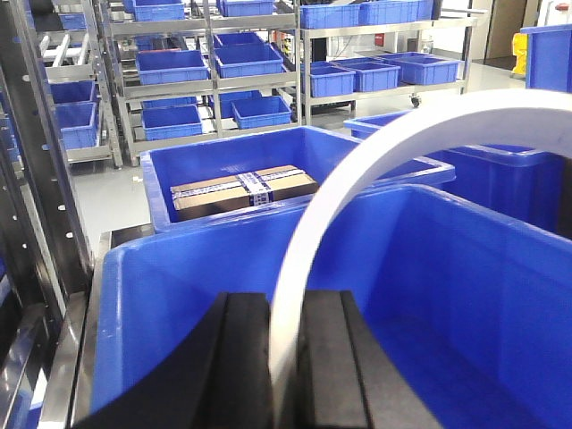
**Is the white pipe near <357, 161> out past 30 cm from the camera?**
No.

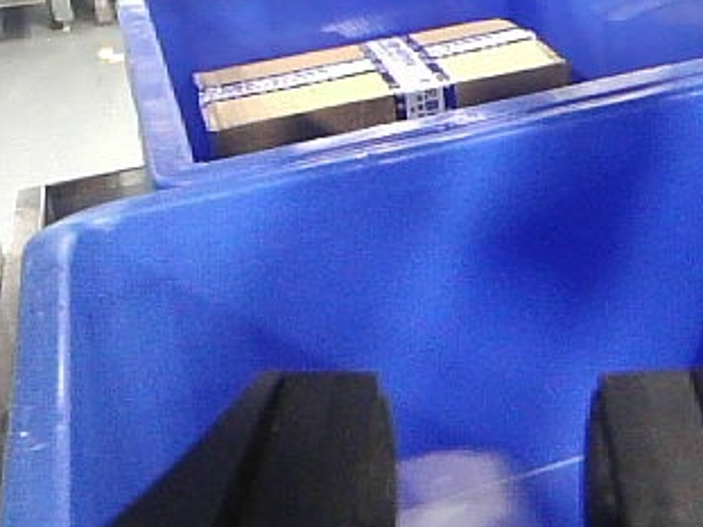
**Is point <163, 35> out past 51 cm from the camera?**
Yes.

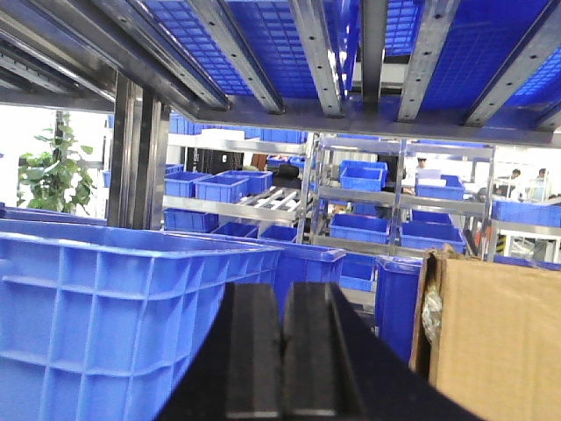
**Is the large blue bin near <115, 317> out past 20 cm from the camera?**
Yes.

